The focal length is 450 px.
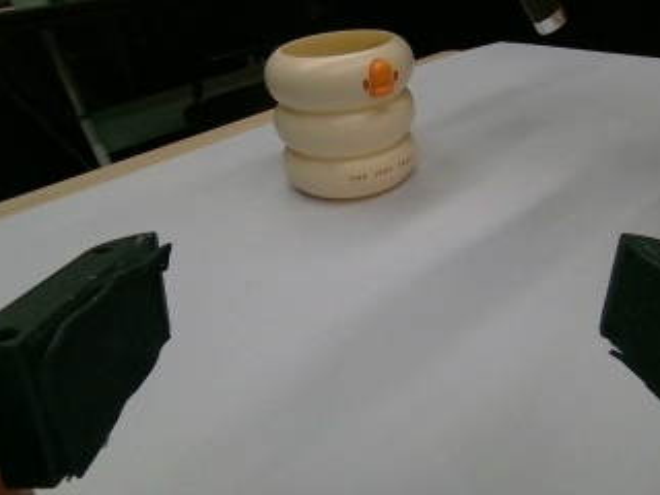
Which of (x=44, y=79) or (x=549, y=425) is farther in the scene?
(x=44, y=79)

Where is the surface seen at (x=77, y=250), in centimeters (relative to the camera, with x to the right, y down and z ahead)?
(-17.6, 0.2, 32.1)

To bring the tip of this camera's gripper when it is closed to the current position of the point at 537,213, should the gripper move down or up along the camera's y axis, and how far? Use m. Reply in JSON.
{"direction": "up", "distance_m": 0.024}

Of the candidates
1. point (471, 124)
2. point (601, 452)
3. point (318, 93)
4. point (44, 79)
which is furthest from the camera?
point (44, 79)

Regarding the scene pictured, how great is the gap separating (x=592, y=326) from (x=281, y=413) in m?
0.15

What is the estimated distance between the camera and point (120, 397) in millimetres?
77

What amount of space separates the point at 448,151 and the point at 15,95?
5.409ft

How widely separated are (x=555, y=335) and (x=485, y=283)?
0.152 feet

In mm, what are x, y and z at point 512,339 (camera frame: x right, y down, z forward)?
(86, 43, 206)

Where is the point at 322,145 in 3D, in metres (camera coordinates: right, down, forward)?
(-0.005, -0.068, 0.301)

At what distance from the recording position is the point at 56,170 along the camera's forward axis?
66.34 inches

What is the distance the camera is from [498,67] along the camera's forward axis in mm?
565

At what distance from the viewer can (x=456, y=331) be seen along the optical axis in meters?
0.21

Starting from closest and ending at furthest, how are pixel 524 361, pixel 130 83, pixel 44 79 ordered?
pixel 524 361
pixel 44 79
pixel 130 83

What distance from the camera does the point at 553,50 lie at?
1.979 ft

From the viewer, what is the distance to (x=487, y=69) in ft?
1.85

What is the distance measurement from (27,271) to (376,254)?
23.3 cm

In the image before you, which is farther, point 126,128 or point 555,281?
point 126,128

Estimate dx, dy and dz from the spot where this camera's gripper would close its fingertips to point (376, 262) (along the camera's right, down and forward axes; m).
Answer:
(0.012, 0.007, 0.156)

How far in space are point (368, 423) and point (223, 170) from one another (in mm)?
283

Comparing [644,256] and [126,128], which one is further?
[126,128]

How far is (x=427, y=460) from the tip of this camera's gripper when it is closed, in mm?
97

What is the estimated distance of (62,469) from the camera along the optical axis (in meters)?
0.07

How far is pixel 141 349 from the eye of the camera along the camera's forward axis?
0.269 feet

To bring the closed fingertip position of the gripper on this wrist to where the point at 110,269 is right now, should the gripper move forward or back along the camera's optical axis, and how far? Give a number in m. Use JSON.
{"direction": "back", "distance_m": 0.034}

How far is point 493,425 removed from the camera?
17.3 cm

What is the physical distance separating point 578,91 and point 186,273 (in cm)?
43.6
